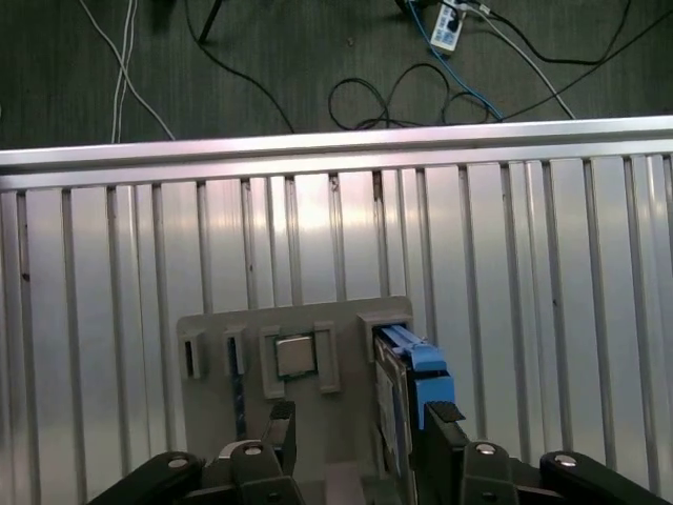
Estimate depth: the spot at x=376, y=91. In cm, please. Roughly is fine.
about 124 cm
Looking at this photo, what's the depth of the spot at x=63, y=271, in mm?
about 369 mm
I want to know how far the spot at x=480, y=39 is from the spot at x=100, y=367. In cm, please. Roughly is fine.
about 135 cm
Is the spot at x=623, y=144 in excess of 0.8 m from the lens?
no
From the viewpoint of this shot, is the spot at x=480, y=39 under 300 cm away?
yes
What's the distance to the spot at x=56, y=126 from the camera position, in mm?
about 1204 mm
